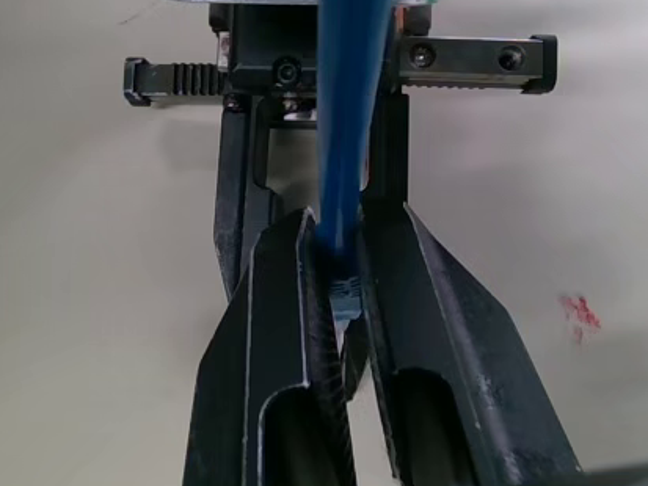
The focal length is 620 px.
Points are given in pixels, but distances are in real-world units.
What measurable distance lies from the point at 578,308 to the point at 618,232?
0.029 m

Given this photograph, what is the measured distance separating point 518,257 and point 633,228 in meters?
0.041

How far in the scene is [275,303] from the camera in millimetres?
75

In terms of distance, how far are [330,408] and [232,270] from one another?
90 millimetres

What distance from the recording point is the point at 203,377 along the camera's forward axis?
0.069 metres

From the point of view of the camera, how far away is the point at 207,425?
6.5 centimetres

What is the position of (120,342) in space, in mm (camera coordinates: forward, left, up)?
(181, 60, -29)

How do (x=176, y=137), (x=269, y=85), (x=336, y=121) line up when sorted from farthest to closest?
1. (x=176, y=137)
2. (x=269, y=85)
3. (x=336, y=121)

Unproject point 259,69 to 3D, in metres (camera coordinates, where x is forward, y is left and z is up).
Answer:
(0.136, 0.014, 0.039)

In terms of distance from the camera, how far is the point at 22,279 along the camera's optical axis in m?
0.183

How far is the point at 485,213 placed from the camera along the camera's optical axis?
0.180 m

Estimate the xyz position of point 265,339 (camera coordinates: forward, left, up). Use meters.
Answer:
(0.071, 0.007, -0.011)

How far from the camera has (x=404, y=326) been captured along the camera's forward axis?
0.227ft

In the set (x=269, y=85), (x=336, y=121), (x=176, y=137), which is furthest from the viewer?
(x=176, y=137)

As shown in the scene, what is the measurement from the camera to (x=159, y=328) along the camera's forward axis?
0.182m

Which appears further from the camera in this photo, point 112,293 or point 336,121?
point 112,293

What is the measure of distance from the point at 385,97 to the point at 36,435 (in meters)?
0.134

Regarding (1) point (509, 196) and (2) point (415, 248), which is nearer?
(2) point (415, 248)

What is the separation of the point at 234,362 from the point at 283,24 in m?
0.090

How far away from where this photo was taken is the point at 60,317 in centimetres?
18.1

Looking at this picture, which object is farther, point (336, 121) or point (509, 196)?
point (509, 196)

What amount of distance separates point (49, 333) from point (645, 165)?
190mm

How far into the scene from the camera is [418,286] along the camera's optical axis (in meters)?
0.073
